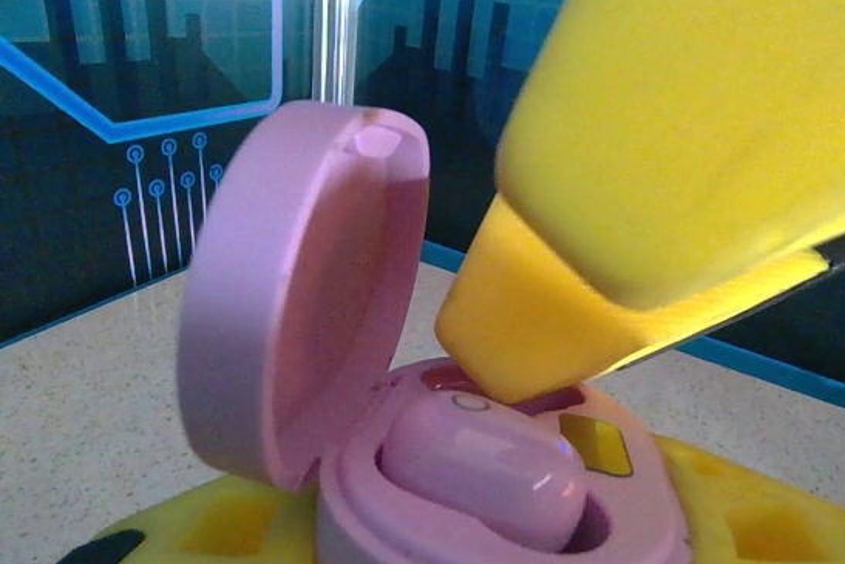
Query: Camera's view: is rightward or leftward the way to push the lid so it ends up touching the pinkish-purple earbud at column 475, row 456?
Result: rightward
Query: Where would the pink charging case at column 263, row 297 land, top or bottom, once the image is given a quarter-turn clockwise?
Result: top
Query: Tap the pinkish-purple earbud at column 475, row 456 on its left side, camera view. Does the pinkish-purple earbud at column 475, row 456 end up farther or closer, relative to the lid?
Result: farther
